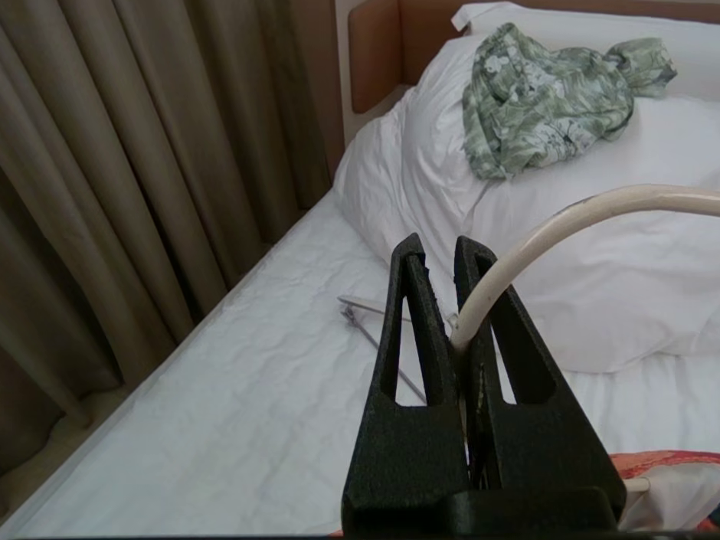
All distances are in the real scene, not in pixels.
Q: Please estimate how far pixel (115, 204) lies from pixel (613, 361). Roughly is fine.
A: 144 cm
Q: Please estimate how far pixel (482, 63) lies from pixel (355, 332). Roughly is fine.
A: 61 cm
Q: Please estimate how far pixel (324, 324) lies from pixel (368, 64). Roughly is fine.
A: 83 cm
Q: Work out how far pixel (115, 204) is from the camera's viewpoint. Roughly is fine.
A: 157 cm
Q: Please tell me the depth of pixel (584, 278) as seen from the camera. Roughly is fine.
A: 86 cm
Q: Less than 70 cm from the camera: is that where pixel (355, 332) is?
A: no
